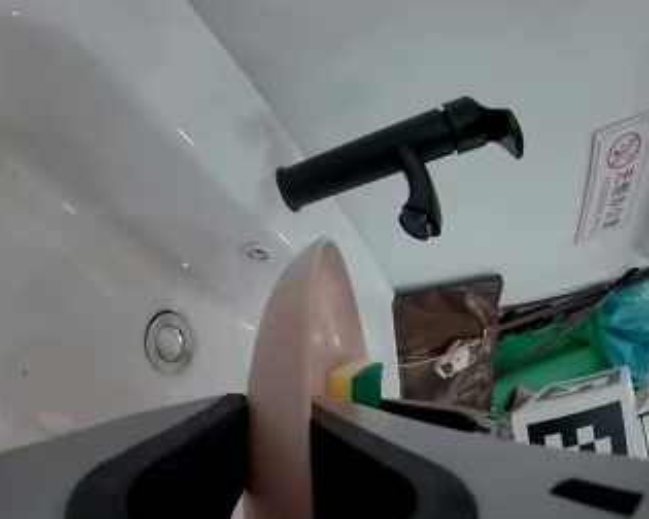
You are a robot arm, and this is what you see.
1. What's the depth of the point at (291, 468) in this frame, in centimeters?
Somewhere near 8.8 centimeters.
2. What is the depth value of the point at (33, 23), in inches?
Close to 3.5 inches.
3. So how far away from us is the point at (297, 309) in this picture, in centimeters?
That's 10.5 centimeters.
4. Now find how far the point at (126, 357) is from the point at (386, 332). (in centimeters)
About 39.2 centimeters.
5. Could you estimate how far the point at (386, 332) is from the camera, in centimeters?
Depth: 50.8 centimeters.
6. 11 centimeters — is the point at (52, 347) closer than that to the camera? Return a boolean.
False
